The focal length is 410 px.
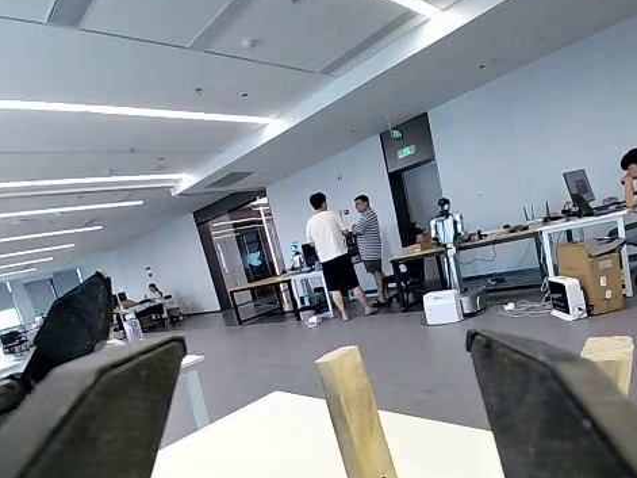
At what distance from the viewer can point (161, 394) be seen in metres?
0.085

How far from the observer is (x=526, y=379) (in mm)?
70

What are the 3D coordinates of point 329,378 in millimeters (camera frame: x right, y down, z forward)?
(5, 71, 202)

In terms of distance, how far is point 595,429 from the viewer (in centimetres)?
5.1

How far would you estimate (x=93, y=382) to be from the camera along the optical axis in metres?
0.070

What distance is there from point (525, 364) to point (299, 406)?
2.240 feet

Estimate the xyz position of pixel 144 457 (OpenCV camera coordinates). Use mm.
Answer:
(-34, 42, 77)

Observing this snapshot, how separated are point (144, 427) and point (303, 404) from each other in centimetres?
66.6

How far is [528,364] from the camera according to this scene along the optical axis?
70 millimetres

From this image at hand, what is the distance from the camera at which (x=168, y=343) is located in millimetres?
91

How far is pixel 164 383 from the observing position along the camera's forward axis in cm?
8.6

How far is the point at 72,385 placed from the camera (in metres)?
0.070

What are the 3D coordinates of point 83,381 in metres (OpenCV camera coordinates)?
(-0.040, 0.024, 0.070)

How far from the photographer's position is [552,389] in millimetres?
62
